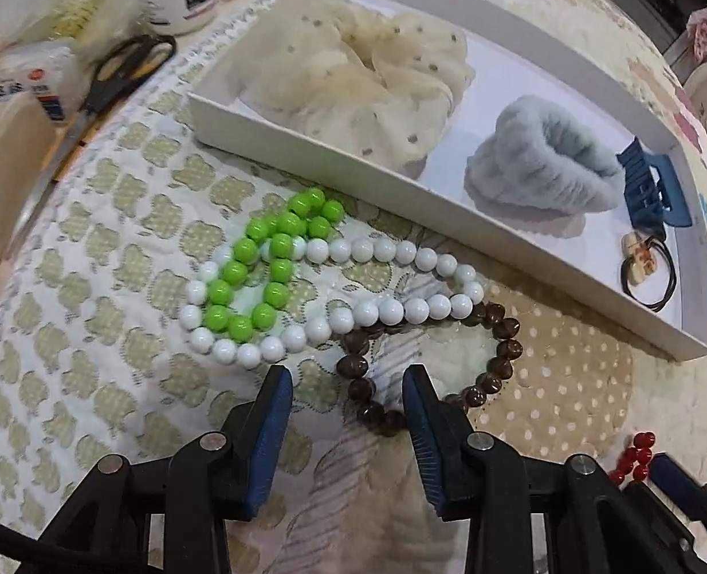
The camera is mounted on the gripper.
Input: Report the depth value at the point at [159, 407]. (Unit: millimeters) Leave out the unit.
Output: 115
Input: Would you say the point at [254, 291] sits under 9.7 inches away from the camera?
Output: yes
